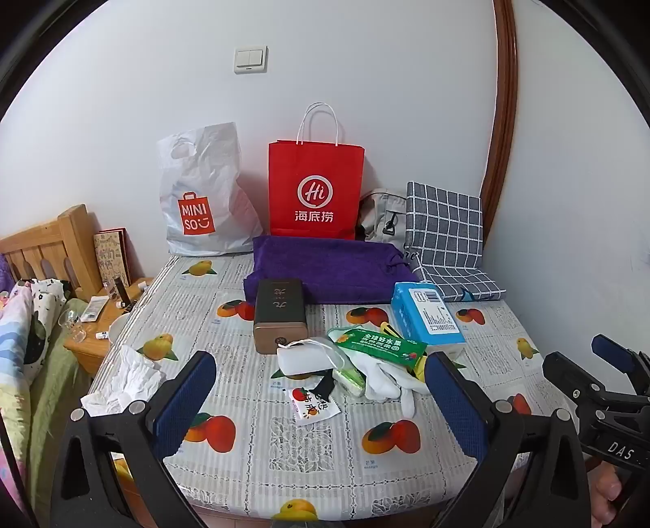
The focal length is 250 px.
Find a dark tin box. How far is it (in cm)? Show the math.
Position in the image: (280, 315)
Edge pixels: (254, 317), (306, 315)
Span in the image = sqrt((306 - 254)**2 + (317 - 315)**2) = 52 px
Actual span ~ 7.8 cm
Depth = focal length * actual span / span in the image = 250 * 7.8 / 52 = 37.5 cm
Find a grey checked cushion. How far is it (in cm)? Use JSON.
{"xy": [445, 244], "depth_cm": 60.4}
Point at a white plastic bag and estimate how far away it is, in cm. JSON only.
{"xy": [203, 195], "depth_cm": 46.8}
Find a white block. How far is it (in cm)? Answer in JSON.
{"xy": [303, 360], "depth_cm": 32.7}
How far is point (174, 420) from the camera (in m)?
0.07
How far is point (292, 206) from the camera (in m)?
0.60
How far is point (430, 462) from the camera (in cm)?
24.3
